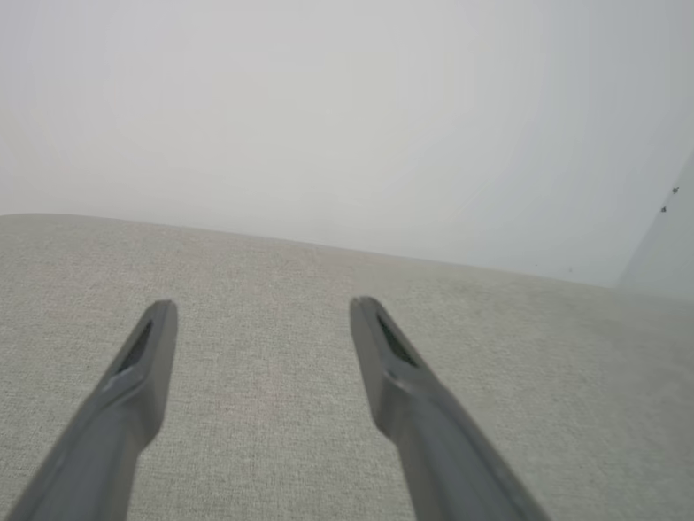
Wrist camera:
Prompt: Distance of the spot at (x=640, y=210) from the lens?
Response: 0.839 m.

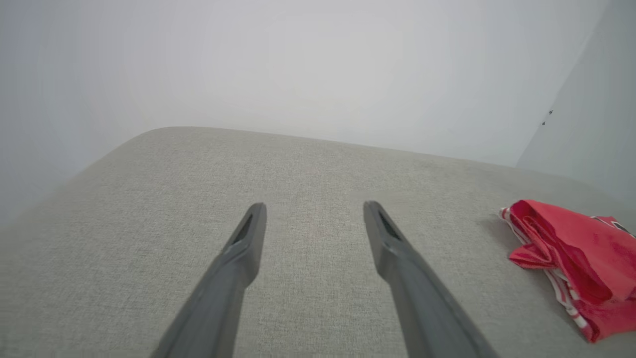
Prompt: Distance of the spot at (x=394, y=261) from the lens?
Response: 0.075 m.

